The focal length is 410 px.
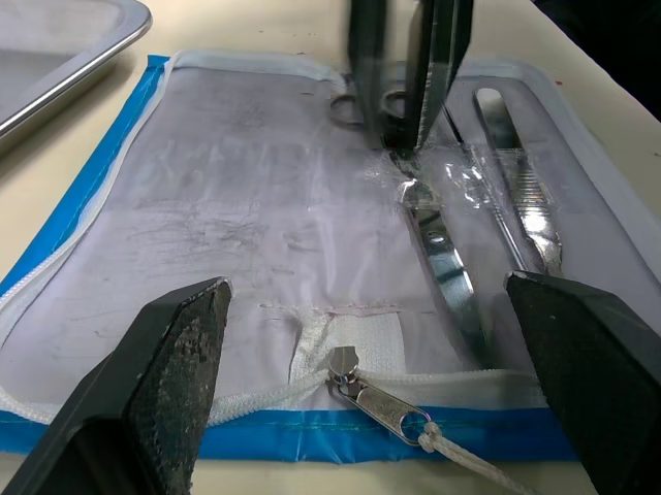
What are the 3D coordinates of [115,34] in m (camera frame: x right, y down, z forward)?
(-0.104, -0.102, 0.193)

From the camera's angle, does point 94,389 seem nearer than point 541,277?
Yes

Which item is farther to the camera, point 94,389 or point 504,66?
point 504,66

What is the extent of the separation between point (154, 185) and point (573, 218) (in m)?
0.140

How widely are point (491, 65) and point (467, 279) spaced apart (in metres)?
0.137

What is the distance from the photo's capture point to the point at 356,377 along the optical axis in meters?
0.095

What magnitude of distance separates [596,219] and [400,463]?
0.323ft

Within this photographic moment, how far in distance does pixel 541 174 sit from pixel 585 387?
0.091m

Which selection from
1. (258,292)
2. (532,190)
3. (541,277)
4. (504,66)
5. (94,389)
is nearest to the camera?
(94,389)

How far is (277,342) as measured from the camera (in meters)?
0.104

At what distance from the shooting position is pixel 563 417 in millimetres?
75

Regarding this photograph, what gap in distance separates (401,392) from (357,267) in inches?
1.49

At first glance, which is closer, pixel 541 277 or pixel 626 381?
pixel 626 381

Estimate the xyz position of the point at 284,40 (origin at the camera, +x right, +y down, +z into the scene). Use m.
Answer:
(-0.028, -0.120, 0.236)

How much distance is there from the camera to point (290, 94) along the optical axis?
183 mm

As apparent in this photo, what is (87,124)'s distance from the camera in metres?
0.180

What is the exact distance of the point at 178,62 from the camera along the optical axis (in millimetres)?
201

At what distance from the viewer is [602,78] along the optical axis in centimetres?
19.6

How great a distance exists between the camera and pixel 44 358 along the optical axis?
3.92 inches

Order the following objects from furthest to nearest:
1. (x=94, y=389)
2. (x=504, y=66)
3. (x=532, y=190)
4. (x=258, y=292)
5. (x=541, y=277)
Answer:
(x=504, y=66) > (x=532, y=190) > (x=258, y=292) > (x=541, y=277) > (x=94, y=389)

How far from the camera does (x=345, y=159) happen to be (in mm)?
149

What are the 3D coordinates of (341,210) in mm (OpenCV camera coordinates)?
(3, -12, 132)

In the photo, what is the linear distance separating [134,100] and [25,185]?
0.186ft
